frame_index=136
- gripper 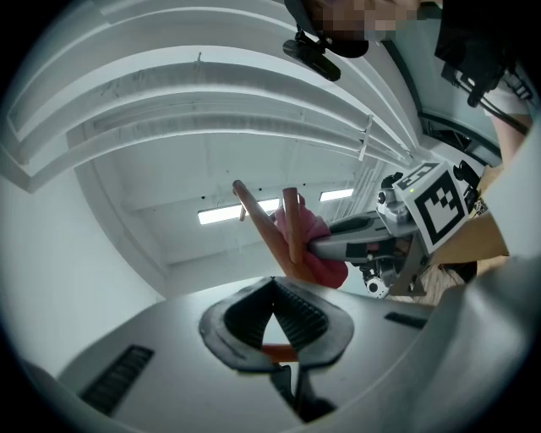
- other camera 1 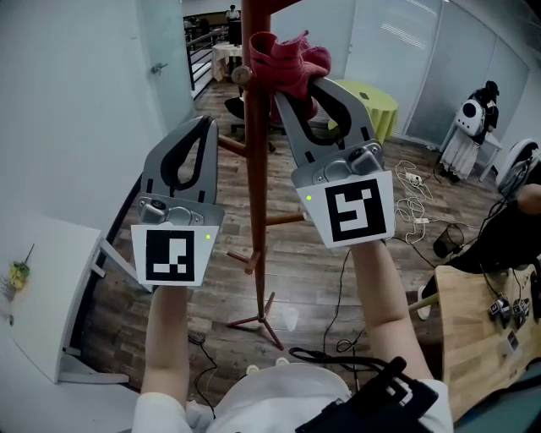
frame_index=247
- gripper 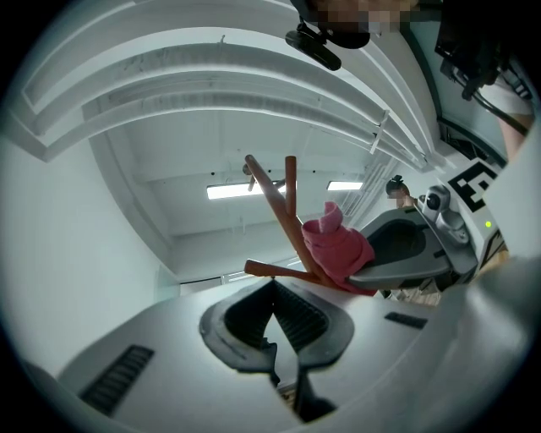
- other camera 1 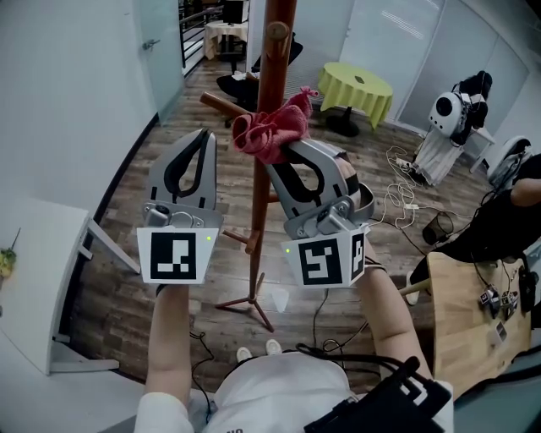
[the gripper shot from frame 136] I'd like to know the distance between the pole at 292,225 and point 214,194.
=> approx 1.94 m
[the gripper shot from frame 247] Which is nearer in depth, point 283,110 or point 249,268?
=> Point 249,268 sits closer.
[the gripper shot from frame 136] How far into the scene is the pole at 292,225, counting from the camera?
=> Depth: 0.15 m.
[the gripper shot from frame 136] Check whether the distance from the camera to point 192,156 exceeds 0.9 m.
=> Yes.
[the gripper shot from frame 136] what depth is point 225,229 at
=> 2.36 m, roughly.
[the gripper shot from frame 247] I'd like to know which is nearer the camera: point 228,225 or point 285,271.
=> point 285,271
